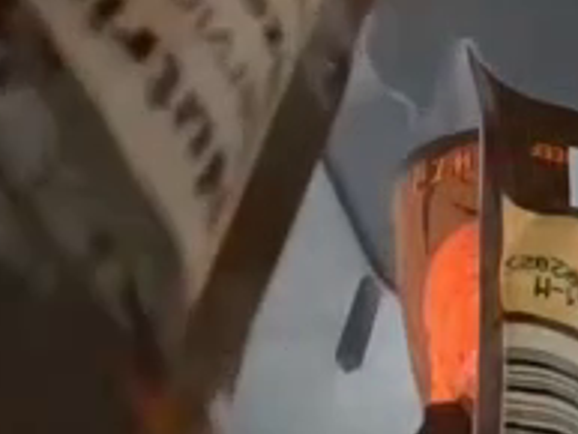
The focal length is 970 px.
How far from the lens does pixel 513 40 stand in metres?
0.157

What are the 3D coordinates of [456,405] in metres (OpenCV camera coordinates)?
(0.017, 0.019, 0.093)

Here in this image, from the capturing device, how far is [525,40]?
156mm

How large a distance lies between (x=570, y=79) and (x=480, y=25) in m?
0.017

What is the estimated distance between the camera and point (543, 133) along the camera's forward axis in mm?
101

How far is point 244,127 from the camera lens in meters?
0.062

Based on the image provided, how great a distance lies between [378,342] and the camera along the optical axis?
0.208m

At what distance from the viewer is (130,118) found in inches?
2.15

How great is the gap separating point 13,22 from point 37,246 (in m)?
0.011

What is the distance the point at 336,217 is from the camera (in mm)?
188

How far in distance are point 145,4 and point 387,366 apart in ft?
0.541

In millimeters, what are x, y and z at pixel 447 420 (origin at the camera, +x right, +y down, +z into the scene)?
(16, 21, 96)

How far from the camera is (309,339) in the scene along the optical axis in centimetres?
21.3

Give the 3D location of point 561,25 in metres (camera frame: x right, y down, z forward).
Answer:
(0.044, -0.031, 0.153)

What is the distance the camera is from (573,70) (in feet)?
0.513
